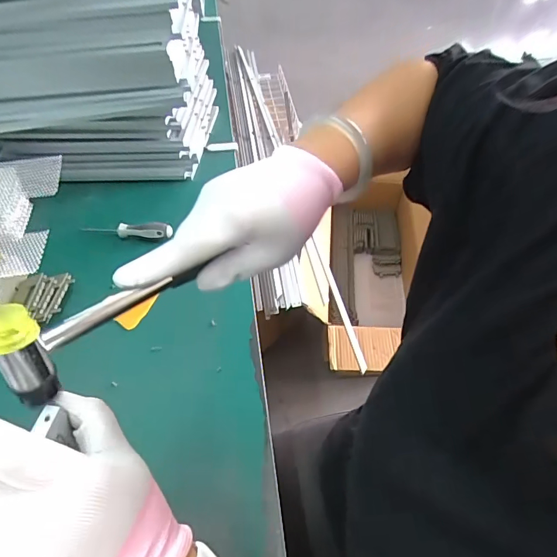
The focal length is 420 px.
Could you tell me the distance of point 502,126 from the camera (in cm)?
28.6

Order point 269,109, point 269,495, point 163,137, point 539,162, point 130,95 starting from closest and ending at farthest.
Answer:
1. point 539,162
2. point 269,495
3. point 130,95
4. point 163,137
5. point 269,109

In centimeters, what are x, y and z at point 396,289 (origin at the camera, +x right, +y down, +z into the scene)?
(37.3, 3.4, 132.3)

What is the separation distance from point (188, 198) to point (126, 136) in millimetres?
144

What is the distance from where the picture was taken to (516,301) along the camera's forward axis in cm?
25.1

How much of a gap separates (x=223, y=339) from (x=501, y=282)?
0.409 metres

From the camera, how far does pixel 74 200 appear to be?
739 mm

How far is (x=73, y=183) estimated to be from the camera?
0.764 metres

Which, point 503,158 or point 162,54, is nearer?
point 503,158

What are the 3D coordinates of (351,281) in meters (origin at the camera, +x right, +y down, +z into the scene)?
(0.226, 0.008, 1.295)

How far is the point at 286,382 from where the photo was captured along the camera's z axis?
4.424ft

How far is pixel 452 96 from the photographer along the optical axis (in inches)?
13.88

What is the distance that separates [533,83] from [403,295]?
107.5 cm

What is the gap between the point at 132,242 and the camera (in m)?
0.685

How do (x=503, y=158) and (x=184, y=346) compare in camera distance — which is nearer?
(x=503, y=158)

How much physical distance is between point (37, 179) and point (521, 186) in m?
0.716

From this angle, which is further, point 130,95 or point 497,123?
point 130,95

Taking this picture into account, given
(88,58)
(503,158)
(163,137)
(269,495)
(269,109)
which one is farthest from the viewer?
(269,109)

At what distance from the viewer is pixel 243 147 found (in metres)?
1.183

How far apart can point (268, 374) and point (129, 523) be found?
1.133m

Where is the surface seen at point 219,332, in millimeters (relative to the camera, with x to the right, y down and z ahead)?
(-85, 78, 599)

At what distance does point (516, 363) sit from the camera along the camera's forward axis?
0.795 ft

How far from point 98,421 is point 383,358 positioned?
0.769 metres
